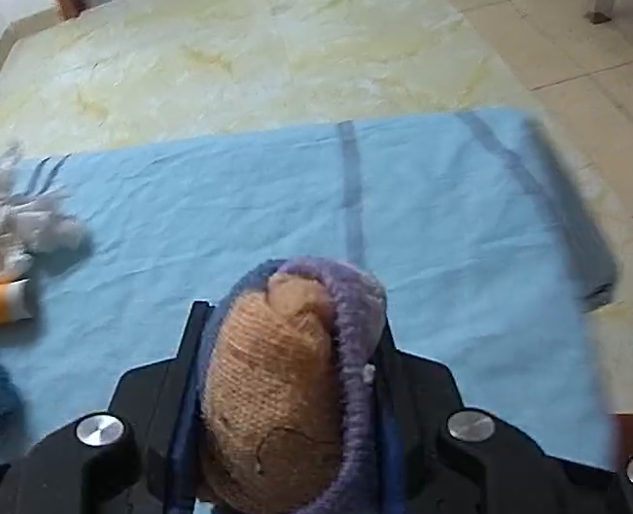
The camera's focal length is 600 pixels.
Taking 2.9 m as the threshold, is point (214, 94) beyond it from the camera?
no

Is the camera more than 0.5 m away from point (606, 172)?
yes

In terms of depth, which comes first from the camera: point (443, 141) or point (322, 80)? Use a full sentence.
Depth-wise, of point (443, 141) and point (322, 80), the nearer is point (443, 141).

Point (596, 245) is how far from point (214, 94) in m? Use a full sentence.
The direct distance between point (214, 94) and point (596, 245) works out to 1.52 m.

how far away is point (325, 51) from the camera in this shot
Report lengths in m. Use a full sentence.
The estimated depth of point (325, 51) from the camera is 1.76 m.

Taking depth into account, what's the distance between point (606, 172) and point (322, 80) in m? Use a full sentence.
Measured in 3D, the distance from point (606, 172) to point (322, 80) is 0.84 m.

